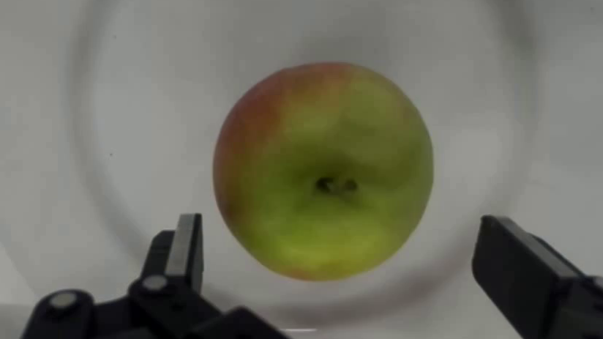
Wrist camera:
1. Can you tell how far the surface at (441,59) is from the camera? Measure in inches. Return JSON.
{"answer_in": 7.8}
2. is the surface at (413,198) behind the surface at (143,196) depth-wise
Return JSON.
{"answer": false}
3. Distance, the surface at (143,196) to the surface at (301,254)? Measure in inches. Return JSON.
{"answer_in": 3.7}
4. How much further away from here is the surface at (123,61) than the surface at (301,254)? Measure in inches. Return JSON.
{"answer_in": 2.0}
5. How much distance separates the camera from the surface at (268,282)? Measure in inches. Return JSON.
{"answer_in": 8.6}
